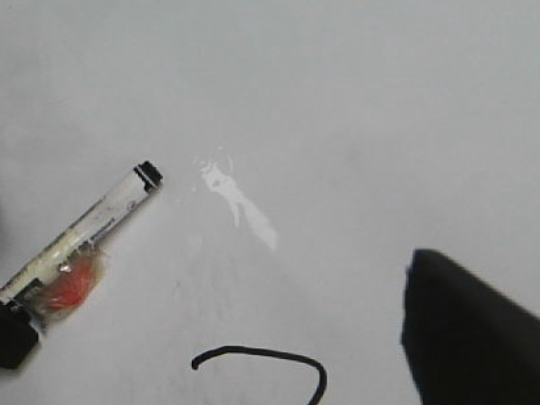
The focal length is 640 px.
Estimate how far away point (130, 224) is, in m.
0.34
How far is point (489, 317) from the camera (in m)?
0.09
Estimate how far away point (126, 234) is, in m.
0.34
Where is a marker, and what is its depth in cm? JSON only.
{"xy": [133, 190], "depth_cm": 34.2}
